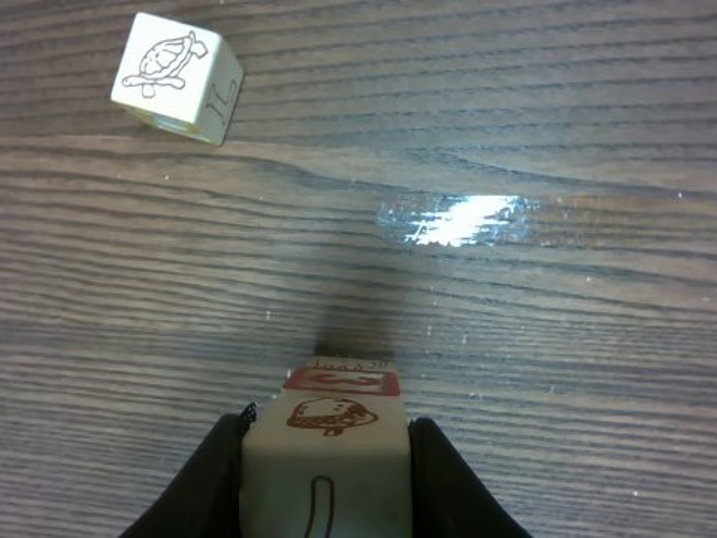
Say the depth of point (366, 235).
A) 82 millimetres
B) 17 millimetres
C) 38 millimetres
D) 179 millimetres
D)
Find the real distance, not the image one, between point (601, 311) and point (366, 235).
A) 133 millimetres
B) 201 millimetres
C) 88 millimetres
C)
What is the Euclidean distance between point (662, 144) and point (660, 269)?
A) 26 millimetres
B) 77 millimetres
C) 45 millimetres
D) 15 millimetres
C)
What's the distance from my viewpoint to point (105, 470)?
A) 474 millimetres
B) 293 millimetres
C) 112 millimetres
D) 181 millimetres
D)
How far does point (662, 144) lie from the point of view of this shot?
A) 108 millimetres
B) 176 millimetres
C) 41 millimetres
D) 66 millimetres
B)
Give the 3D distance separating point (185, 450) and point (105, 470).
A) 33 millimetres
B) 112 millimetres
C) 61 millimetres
A)
